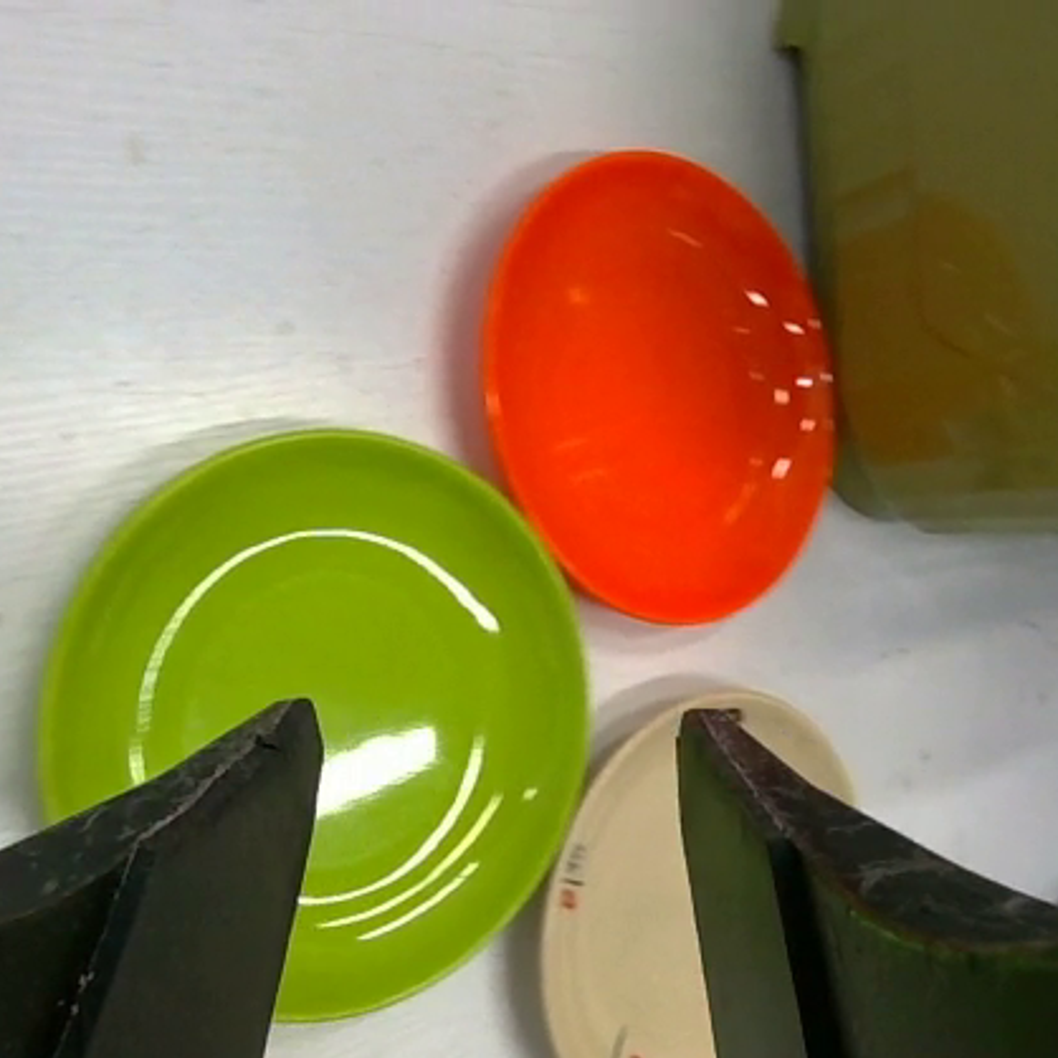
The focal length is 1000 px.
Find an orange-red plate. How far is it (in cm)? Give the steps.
Pixel: (654, 342)
Endpoints: (648, 151), (668, 622)
Size in pixels = √((668 − 648)² + (622 − 151)²) = 471 px
True size ≈ 15.0 cm
Distance from the camera = focal length × true size / size in pixels = 1000 × 15.0 / 471 = 31.8 cm
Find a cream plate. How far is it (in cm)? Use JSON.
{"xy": [626, 988], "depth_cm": 32.7}
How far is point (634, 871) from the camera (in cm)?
32.9
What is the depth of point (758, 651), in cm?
36.6
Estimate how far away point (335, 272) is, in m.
0.27
